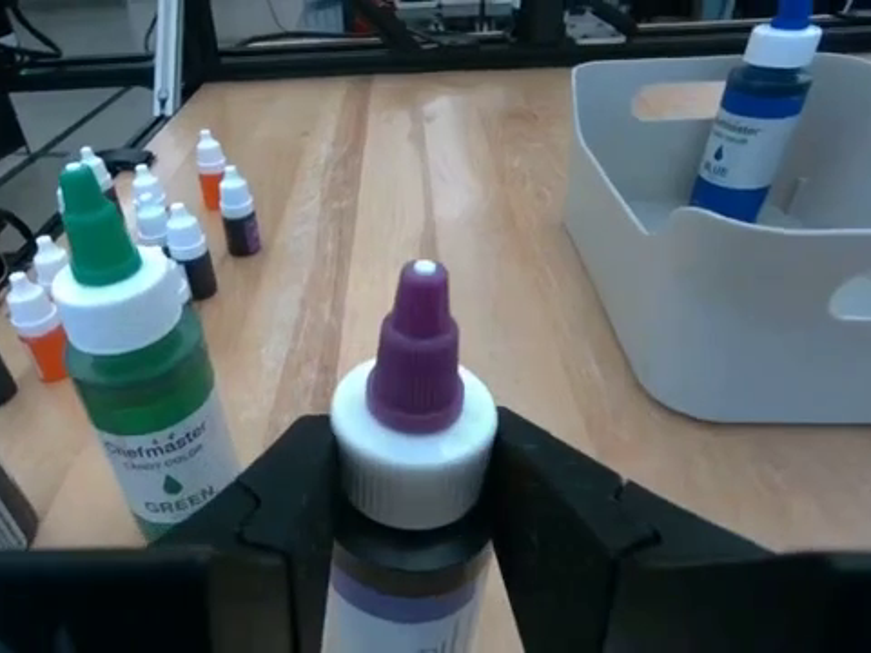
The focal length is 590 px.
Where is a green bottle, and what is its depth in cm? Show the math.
Position in the image: (137, 350)
Opposite edges: (70, 370), (195, 314)
Apparent size = √((195 - 70)² + (370 - 314)²) = 137 px
Physical size ≈ 3.2 cm
Distance from the camera = focal length × physical size / apparent size = 590 × 3.2 / 137 = 13.8 cm
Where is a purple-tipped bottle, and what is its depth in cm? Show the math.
Position in the image: (414, 409)
Opposite edges: (341, 455), (488, 456)
Apparent size = √((488 - 341)² + (456 - 455)²) = 147 px
Physical size ≈ 2.3 cm
Distance from the camera = focal length × physical size / apparent size = 590 × 2.3 / 147 = 9.2 cm
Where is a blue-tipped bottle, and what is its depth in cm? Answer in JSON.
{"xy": [770, 82], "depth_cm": 27.8}
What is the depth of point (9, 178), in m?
2.658
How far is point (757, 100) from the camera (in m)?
0.283
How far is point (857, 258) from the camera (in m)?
0.163
